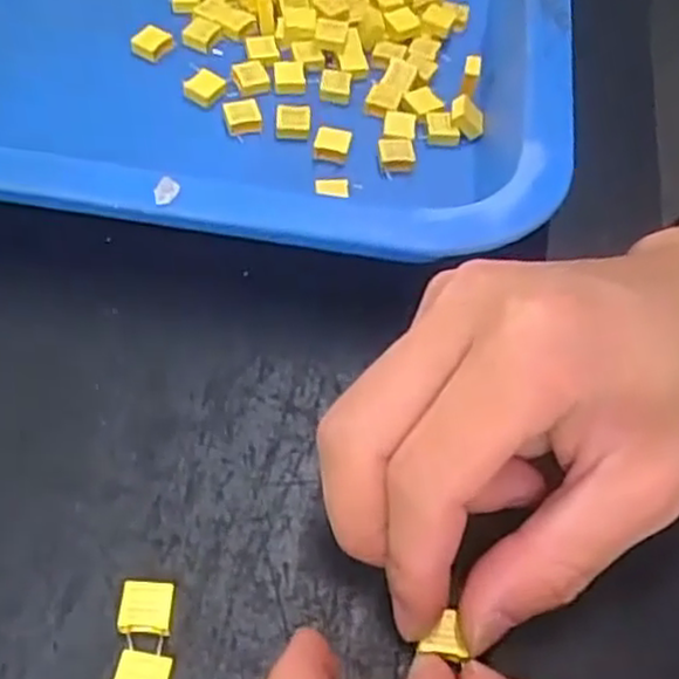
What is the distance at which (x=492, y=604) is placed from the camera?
0.685 ft

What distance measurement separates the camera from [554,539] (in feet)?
0.681

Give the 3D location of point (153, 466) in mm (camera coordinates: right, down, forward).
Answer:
(-55, 38, 243)

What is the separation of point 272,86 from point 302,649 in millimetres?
228

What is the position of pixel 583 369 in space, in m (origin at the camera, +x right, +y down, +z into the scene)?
(0.055, 0.007, 0.194)

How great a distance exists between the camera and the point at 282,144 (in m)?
0.319

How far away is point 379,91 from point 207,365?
138 mm

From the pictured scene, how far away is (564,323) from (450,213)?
0.077 m

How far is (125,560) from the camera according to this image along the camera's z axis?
0.226 m

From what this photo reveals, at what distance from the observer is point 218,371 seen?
10.50 inches

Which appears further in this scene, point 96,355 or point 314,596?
point 96,355

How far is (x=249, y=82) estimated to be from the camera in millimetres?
332

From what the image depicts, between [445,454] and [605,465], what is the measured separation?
4.4cm

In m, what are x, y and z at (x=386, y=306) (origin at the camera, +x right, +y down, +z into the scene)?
(0.016, -0.011, 0.286)

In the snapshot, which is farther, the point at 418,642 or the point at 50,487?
the point at 50,487

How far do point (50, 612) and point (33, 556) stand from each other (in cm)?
1.7

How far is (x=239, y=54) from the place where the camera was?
347 mm

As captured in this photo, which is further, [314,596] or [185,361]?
[185,361]

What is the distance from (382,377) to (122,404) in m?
0.091

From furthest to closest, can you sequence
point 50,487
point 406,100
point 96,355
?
point 406,100
point 96,355
point 50,487

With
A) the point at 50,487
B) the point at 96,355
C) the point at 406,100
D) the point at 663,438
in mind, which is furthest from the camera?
the point at 406,100

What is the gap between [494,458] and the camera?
19.4 cm

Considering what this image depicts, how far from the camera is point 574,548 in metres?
0.207
